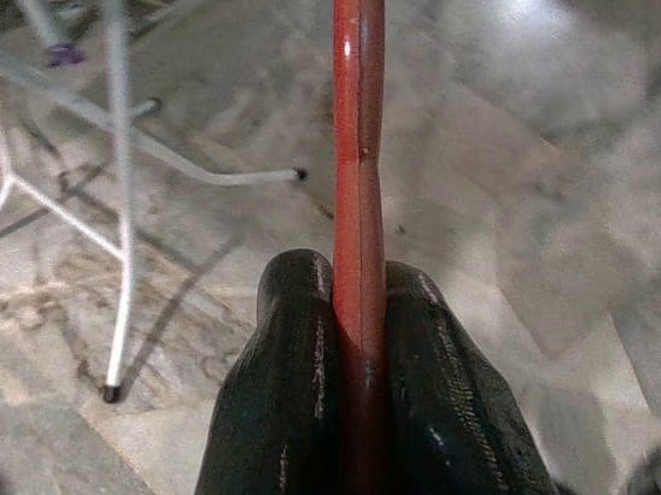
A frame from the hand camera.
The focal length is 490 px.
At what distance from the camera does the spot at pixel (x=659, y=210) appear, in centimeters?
98.1 cm
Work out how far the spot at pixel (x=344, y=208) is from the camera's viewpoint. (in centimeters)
7.7 cm
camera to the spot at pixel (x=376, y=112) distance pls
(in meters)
0.080 m
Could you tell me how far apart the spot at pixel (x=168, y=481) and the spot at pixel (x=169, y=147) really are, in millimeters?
751 mm
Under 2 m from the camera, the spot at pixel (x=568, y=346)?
yep
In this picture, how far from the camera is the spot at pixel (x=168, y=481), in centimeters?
76.7 cm
